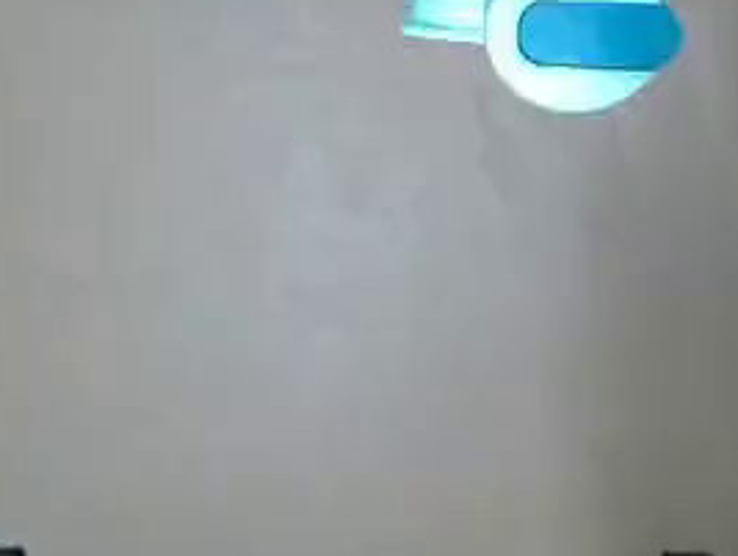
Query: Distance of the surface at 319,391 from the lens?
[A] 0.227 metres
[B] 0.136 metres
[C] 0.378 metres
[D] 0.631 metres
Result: D
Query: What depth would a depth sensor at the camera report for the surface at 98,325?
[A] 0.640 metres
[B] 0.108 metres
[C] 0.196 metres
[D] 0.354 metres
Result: A
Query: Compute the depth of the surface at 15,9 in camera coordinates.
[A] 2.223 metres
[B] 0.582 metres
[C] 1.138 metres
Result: B
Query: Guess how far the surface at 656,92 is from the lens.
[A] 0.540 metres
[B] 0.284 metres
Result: A
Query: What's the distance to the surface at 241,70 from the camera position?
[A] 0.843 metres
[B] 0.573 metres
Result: B
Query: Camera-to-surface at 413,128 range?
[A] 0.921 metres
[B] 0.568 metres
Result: B
